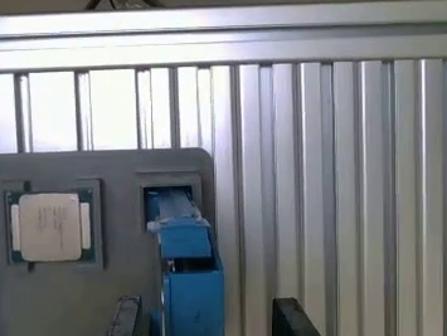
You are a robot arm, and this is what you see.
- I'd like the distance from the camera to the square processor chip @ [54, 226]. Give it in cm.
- 29.7 cm
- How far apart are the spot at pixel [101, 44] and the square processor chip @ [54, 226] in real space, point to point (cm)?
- 11.9 cm
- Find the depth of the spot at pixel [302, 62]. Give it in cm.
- 32.9 cm
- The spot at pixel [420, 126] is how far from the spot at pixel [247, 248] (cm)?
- 14.0 cm
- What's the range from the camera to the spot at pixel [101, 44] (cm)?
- 31.3 cm
